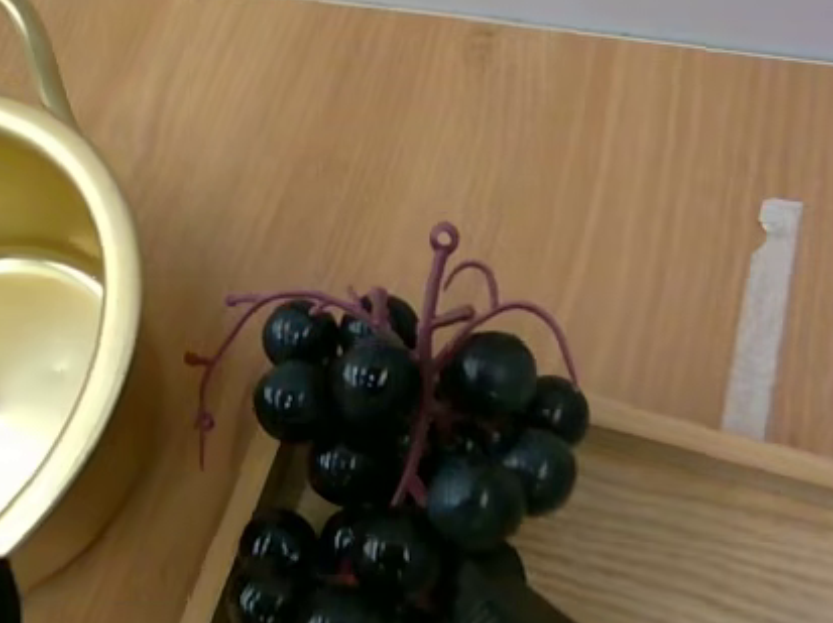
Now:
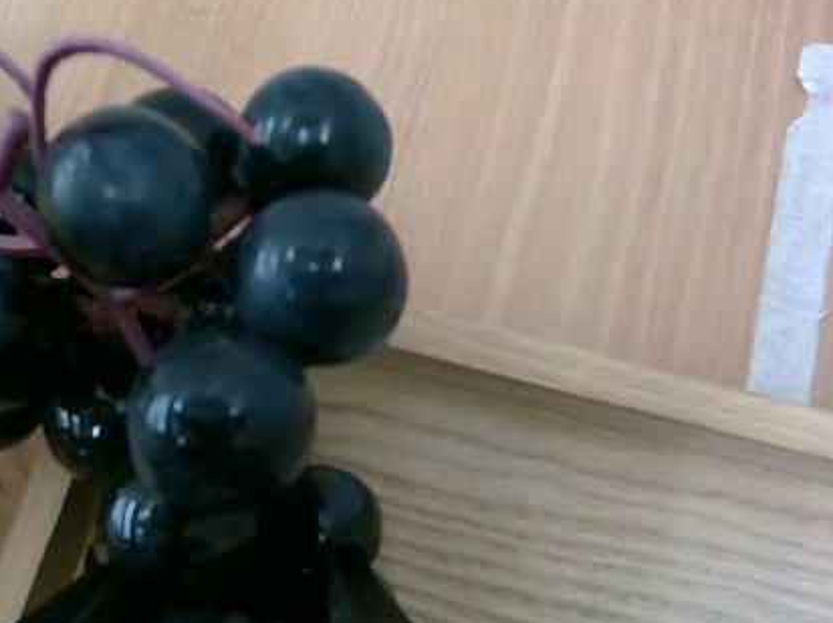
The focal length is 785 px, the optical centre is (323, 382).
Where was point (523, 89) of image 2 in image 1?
[567, 225]
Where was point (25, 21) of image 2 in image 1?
[219, 171]
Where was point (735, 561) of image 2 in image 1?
[708, 542]
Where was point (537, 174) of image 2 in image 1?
[576, 283]
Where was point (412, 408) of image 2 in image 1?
hidden
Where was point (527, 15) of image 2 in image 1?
[570, 174]
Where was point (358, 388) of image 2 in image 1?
hidden
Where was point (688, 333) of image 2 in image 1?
[681, 393]
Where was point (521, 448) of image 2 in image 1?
hidden
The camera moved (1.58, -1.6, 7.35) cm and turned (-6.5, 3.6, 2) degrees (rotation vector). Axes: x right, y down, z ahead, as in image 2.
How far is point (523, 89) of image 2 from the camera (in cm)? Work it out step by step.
Same point in image 1: (567, 225)
Lens distortion: small
With the camera's turn undone = (567, 225) rotated by (6.5, -3.6, -2) degrees = (513, 126)
Shift in y = 126 - 89 = 37 px
Pixels from centre = 126 - 382 = -256 px
Depth = (focal length * move down - pixels from centre * move ahead) / shift = (785 * (-1.6) - (-256) * 7.35) / 37 = (-1256 - (-1881.6)) / 37 = 625.6 / 37 = 16.9 cm
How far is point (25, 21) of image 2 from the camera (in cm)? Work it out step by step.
Same point in image 1: (219, 171)
Lens distortion: small
With the camera's turn undone = (219, 171) rotated by (6.5, -3.6, -2) degrees = (154, 74)
Shift in x = 154 - 25 = 129 px
Pixels from centre = 154 - 323 = -169 px
Depth = (focal length * move right - pixels from centre * move ahead) / shift = (785 * 1.58 - (-169) * 7.35) / 129 = (1240.3 - (-1242.15)) / 129 = 2482.45 / 129 = 19.2 cm
